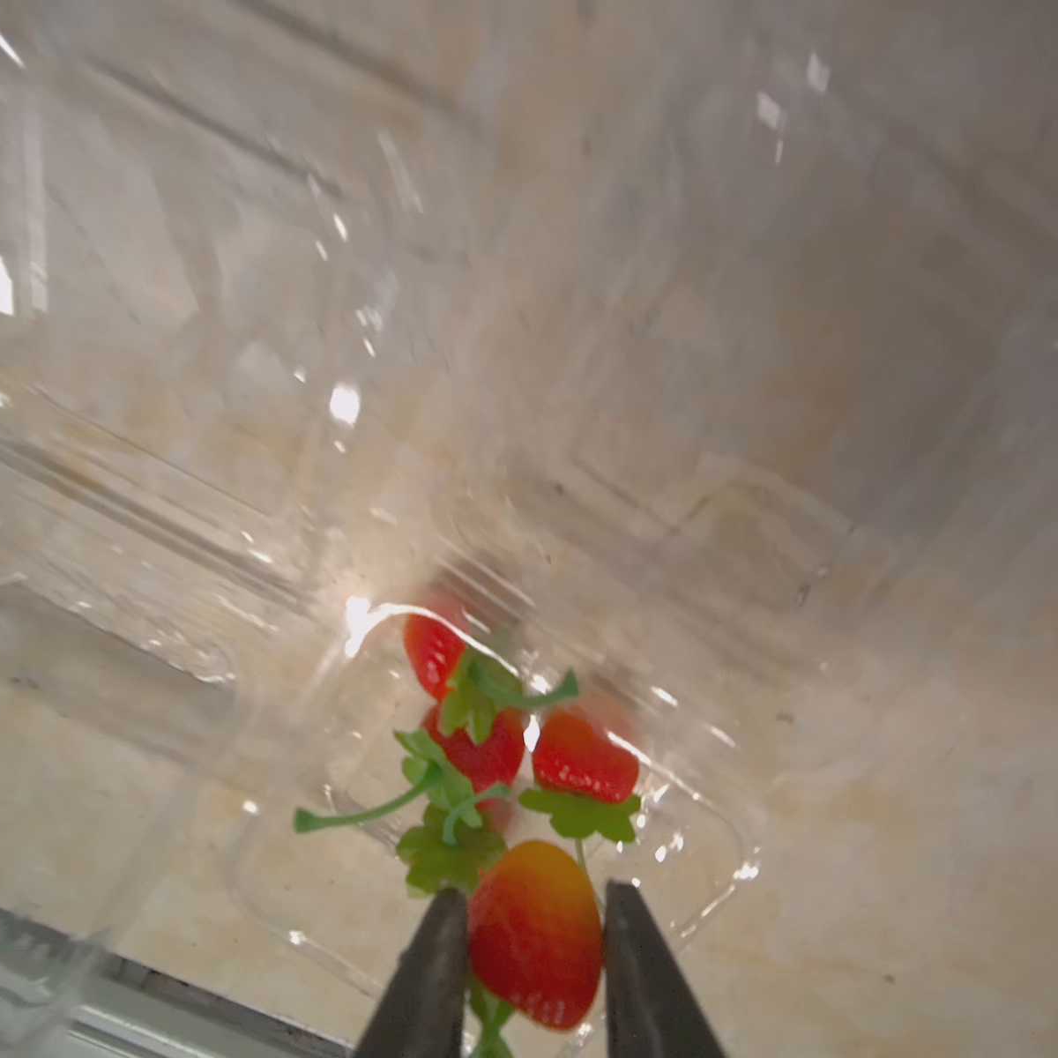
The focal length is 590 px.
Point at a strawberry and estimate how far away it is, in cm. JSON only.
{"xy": [582, 765], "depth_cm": 13.5}
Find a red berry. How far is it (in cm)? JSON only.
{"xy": [488, 762], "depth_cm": 14.0}
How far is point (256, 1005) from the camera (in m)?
0.21
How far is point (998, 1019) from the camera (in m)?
0.17
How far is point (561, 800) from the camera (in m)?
0.14
